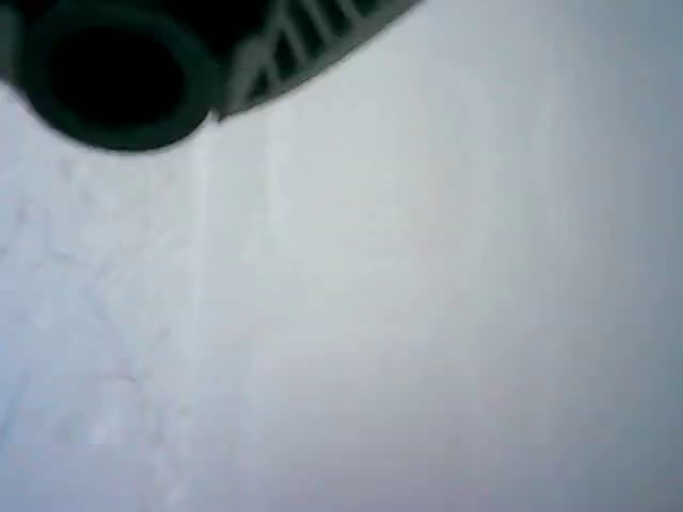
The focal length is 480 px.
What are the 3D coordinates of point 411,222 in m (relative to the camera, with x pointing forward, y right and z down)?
(0.250, 0.030, -0.018)

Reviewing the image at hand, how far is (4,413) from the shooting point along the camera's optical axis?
26.4 centimetres

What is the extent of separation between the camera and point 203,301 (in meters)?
0.256

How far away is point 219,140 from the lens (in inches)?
9.59

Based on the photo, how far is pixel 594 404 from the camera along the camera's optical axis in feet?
0.876

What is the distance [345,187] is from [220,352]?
0.366 ft

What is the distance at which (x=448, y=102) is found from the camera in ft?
0.792

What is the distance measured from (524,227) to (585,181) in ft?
0.125

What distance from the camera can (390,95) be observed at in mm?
241

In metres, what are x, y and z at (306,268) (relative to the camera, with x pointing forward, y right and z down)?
(0.254, -0.025, 0.006)

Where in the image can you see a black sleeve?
(118, 136)

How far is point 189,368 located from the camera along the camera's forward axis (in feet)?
0.858

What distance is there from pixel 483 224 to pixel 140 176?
0.178 meters

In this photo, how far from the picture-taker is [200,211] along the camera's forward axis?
24.9 cm

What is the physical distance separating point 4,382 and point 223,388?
11.9 cm
